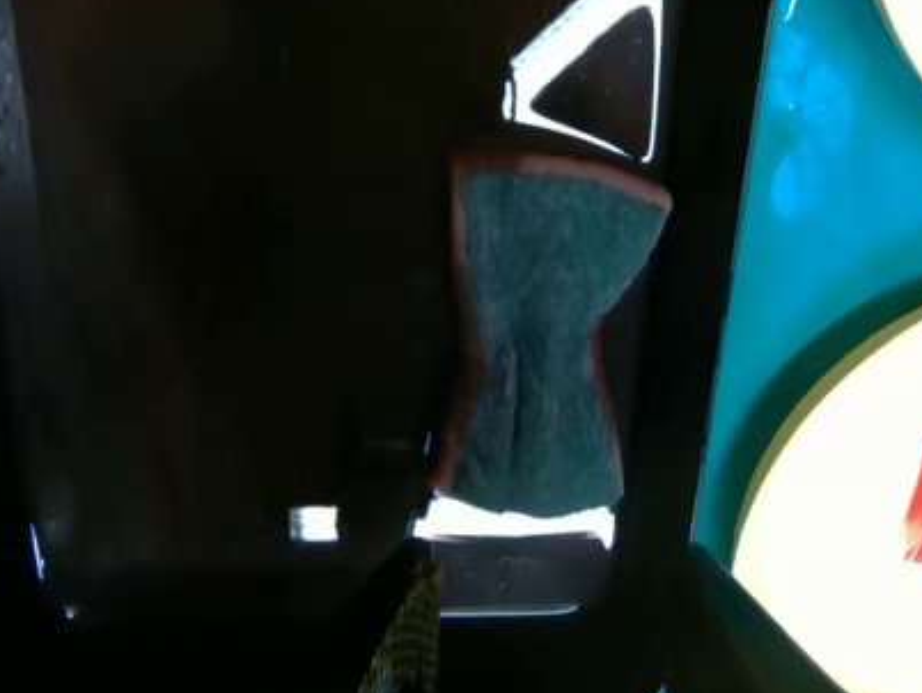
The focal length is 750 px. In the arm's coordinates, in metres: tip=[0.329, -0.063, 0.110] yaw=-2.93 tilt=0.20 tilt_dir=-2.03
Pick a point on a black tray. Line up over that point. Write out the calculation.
Black tray: pixel (163, 244)
Spot straight below the gripper: (502, 340)
Gap right in the picture ≈ -0.085 m
Gap up in the picture ≈ 0.020 m
Picture right, in the arm's axes = (cos(yaw), sin(yaw)) = (cos(-2.93), sin(-2.93)) = (-0.978, -0.210)
Picture up, in the arm's axes = (-sin(yaw), cos(yaw)) = (0.210, -0.978)
Move = gap right × picture right + gap up × picture up = -0.085 × (-0.978, -0.210) + 0.020 × (0.210, -0.978) = (0.087, -0.002) m
Goal = tip + move = (0.329, -0.063) + (0.087, -0.002) = (0.416, -0.065) m
Length of the move = √(0.087² + (-0.002)²) = 0.087 m
Lined up before moving (within 0.02 m)? 0.087 ≥ 0.02, so no
